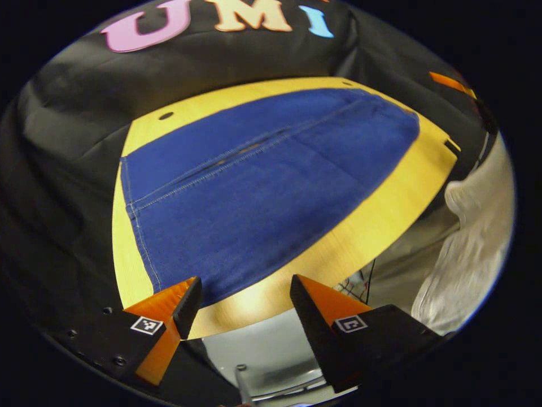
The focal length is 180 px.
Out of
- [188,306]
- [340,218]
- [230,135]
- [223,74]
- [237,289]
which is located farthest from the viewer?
[223,74]

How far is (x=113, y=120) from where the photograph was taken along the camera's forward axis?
39.2cm

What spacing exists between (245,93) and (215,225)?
0.50 m

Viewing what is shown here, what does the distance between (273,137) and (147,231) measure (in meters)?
0.25

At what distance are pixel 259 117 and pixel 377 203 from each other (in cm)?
28.3

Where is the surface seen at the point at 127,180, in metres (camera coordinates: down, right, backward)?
(-0.049, -0.247, -0.240)

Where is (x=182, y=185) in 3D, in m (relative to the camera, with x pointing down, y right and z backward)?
(-0.029, -0.123, -0.229)

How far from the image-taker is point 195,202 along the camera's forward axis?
0.21 meters

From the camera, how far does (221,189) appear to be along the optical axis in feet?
0.73

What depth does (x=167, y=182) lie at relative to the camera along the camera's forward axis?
0.763 feet

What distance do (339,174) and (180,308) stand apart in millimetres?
244

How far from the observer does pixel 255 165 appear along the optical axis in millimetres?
247

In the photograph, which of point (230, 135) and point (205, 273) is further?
point (230, 135)

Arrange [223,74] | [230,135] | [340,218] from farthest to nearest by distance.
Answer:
[223,74] → [230,135] → [340,218]

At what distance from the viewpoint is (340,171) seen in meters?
0.24

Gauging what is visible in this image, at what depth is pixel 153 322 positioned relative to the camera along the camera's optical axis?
53mm

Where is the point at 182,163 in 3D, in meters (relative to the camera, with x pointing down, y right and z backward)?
(-0.073, -0.138, -0.255)

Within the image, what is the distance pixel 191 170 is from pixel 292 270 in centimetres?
20.5

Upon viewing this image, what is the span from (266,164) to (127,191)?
0.23 m

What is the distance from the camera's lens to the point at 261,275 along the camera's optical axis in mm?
161

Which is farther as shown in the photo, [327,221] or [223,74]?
[223,74]

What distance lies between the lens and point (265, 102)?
381 mm

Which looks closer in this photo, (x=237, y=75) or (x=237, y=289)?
(x=237, y=289)
